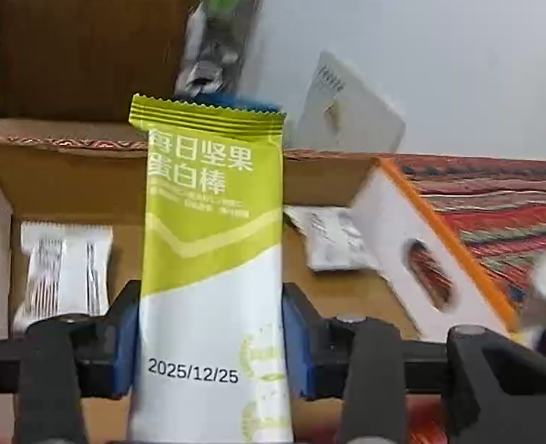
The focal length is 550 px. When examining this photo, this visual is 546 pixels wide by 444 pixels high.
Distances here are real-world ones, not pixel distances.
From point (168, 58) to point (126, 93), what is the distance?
0.106 m

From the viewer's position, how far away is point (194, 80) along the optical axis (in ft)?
6.233

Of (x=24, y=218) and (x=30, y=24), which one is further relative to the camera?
(x=30, y=24)

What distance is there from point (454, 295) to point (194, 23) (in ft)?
5.431

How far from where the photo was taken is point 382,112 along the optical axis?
1.207 m

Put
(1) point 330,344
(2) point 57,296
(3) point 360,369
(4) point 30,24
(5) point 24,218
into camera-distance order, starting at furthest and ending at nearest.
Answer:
(4) point 30,24 > (5) point 24,218 > (2) point 57,296 > (1) point 330,344 > (3) point 360,369

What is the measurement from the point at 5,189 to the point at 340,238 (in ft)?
0.818

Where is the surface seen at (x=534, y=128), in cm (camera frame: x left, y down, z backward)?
(-45.1, -14.7, -84.9)

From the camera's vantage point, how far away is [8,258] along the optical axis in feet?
1.058

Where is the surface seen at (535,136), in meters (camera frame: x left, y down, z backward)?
(-0.452, -0.134, -0.850)

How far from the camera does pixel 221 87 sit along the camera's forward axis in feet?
6.424

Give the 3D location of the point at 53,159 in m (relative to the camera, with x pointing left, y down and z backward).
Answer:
(0.147, -0.041, -0.346)

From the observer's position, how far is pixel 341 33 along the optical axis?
1.366m

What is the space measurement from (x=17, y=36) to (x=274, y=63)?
0.994 meters

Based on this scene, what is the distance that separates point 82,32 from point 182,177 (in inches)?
34.53

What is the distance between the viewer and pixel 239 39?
6.246 ft

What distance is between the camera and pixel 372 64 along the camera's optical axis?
1.257m

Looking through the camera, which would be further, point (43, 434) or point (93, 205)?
point (93, 205)

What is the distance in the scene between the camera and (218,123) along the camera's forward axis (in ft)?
0.567

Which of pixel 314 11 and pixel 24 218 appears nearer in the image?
pixel 24 218

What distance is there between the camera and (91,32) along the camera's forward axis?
91.4 centimetres

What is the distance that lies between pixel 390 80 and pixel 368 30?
16.3cm

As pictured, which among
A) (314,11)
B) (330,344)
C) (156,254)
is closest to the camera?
(330,344)
